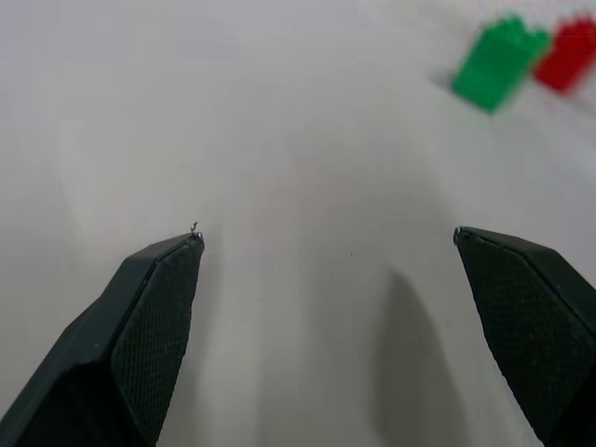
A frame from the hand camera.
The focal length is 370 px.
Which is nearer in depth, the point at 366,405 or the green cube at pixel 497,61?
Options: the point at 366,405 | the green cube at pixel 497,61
the point at 366,405
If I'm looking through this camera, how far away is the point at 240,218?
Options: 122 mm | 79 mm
122 mm
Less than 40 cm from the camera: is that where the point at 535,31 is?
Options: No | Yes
Yes
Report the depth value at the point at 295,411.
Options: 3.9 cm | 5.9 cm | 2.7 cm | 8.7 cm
8.7 cm
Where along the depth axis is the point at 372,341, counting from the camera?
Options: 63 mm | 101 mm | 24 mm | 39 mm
101 mm
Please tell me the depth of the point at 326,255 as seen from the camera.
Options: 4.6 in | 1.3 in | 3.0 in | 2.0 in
4.6 in
